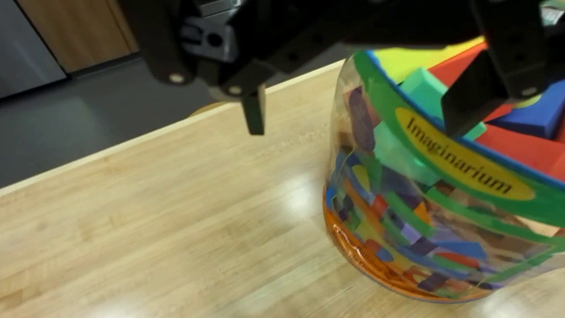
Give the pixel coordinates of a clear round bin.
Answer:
(464, 157)

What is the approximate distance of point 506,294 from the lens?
27.2 cm
